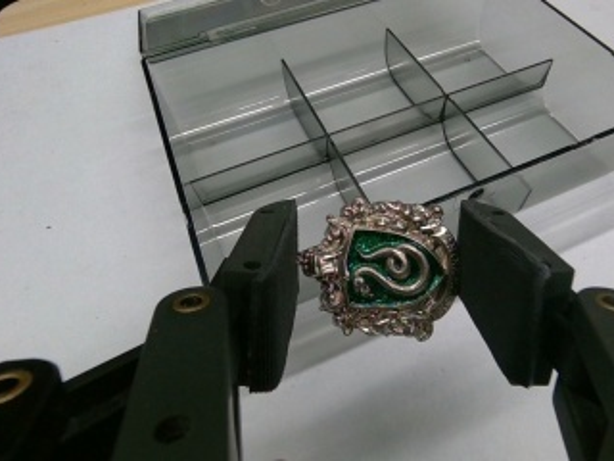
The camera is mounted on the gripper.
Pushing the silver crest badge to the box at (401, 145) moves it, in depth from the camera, farther
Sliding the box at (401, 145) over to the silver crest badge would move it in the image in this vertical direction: down.
